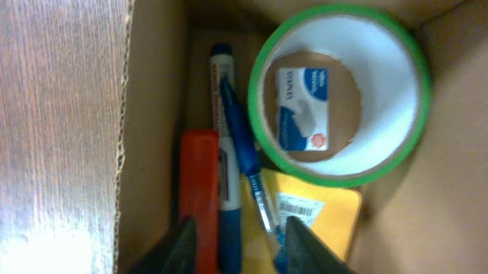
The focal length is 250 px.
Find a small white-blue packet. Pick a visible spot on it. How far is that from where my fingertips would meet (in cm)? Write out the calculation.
Where the fingertips would meet: at (241, 227), depth ≈ 9.5 cm
Small white-blue packet: at (300, 106), depth ≈ 15.2 cm
Forward = object depth − fingertip depth = 15.2 − 9.5 = 5.7 cm
Right of the fingertips ≈ 3.6 cm
Down from the fingertips ≈ -5.3 cm
Straight-line distance = √(forward² + right² + down²) = √(5.7² + 3.6² + (-5.3)²) = 8.6 cm
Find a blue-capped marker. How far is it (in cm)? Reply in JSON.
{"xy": [225, 189], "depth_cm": 14.3}
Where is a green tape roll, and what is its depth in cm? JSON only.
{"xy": [340, 99], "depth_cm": 16.7}
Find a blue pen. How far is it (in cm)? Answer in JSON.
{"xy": [244, 144], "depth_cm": 14.3}
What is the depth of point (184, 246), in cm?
7.6
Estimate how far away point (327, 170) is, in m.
0.131
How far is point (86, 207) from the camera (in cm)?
16.4
